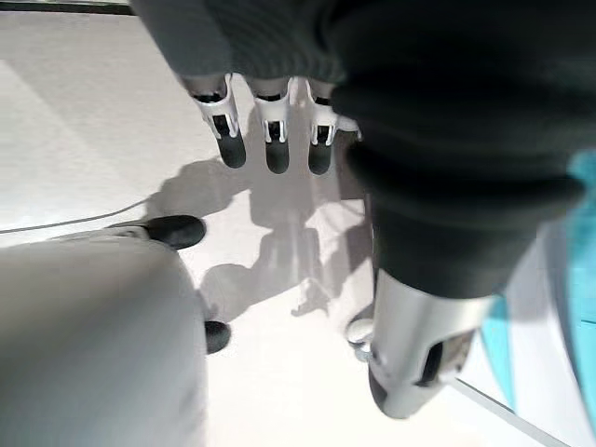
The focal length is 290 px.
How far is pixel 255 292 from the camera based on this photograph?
26.18 inches

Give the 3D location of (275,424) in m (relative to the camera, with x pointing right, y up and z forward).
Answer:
(-0.044, -0.444, 0.717)

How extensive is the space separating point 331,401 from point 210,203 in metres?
0.597

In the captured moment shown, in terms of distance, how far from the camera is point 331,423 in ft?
2.532

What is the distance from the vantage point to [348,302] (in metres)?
0.748

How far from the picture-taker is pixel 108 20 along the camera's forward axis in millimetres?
524

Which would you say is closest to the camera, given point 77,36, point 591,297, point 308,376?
point 591,297

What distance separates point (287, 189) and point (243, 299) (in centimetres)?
27.4

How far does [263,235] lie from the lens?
0.658 metres

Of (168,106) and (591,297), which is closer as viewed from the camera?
(591,297)

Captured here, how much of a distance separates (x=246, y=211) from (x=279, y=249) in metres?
0.116

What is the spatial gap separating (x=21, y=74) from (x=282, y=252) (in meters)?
0.561

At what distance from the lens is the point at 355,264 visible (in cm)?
73.9

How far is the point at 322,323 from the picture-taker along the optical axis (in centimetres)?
73.1

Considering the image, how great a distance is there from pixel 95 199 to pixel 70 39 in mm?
277

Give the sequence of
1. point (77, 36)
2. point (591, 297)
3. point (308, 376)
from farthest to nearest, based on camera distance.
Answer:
point (308, 376), point (77, 36), point (591, 297)

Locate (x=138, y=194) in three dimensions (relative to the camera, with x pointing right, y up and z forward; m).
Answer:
(-0.303, 0.101, 0.568)

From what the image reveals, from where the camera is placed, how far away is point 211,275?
0.628m

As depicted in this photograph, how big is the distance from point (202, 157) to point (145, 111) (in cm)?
12.8

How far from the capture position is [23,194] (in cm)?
49.5

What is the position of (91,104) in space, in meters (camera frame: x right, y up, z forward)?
(-0.364, 0.254, 0.528)

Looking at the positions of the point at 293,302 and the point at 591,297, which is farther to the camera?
the point at 293,302
